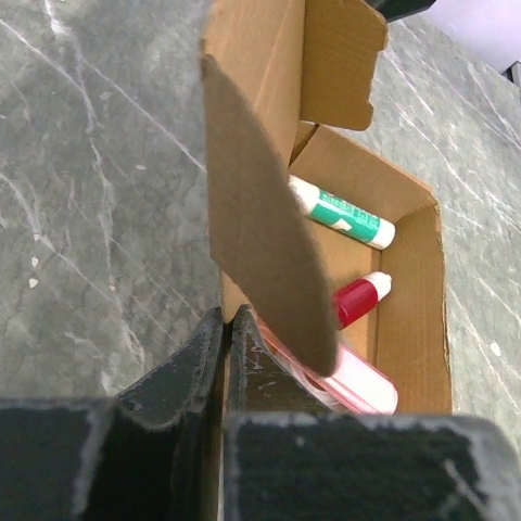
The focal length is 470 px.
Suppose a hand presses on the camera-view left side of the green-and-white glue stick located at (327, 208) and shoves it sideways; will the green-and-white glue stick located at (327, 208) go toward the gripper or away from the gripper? Away from the gripper
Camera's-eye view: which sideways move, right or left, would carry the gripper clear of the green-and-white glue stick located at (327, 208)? Left
